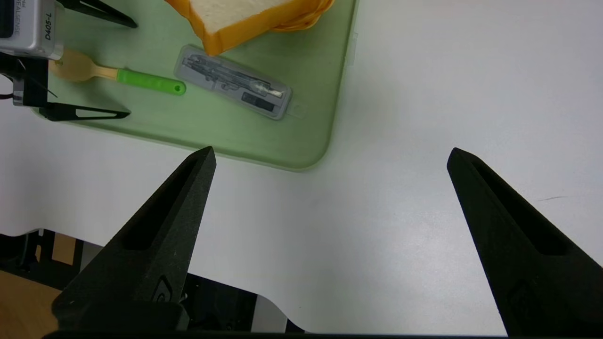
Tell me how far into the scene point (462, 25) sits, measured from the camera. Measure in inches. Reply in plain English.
The depth of point (462, 25) is 10.7 inches.
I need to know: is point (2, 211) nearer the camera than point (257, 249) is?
no
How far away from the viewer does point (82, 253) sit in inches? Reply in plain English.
The distance from the camera to point (82, 253) is 19.8 inches.
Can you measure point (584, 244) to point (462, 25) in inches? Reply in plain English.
The segment joining point (584, 244) and point (462, 25) has a length of 8.6 inches.
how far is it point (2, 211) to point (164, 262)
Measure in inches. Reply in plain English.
distance from point (2, 211) to point (164, 262) is roughly 19.2 inches
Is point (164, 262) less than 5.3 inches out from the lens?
yes
